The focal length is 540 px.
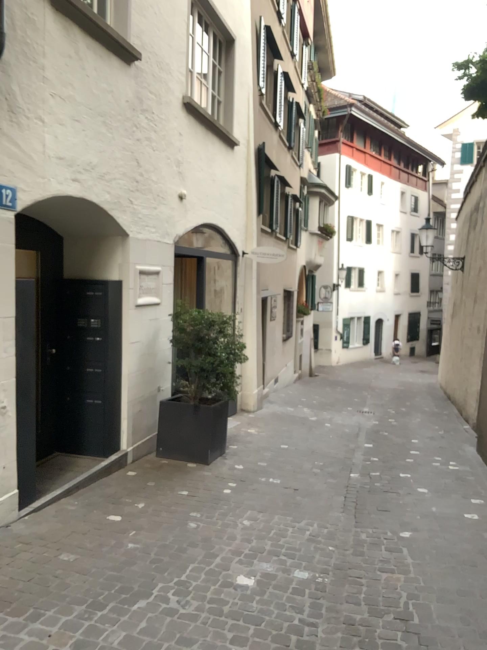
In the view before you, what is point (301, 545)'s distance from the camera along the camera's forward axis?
146 inches

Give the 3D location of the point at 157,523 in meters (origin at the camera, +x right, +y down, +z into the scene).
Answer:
(-0.63, 1.44, 3.91)

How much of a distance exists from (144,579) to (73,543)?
66cm

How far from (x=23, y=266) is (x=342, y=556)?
2959 mm

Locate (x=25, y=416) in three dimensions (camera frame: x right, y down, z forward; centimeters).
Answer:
(-159, 68, 394)

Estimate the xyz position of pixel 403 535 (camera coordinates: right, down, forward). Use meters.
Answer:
(1.15, 1.54, 3.92)

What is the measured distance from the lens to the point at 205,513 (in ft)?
13.7

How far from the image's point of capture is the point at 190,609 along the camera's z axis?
2.82 metres

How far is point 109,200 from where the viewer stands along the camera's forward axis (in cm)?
489

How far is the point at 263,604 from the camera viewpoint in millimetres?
2943

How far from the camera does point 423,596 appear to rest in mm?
3084

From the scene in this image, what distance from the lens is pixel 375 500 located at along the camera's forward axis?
465 centimetres

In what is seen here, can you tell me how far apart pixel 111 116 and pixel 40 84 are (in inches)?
40.7

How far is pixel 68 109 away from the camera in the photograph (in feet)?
13.8

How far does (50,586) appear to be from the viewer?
2.92m

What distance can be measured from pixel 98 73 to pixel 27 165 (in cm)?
136
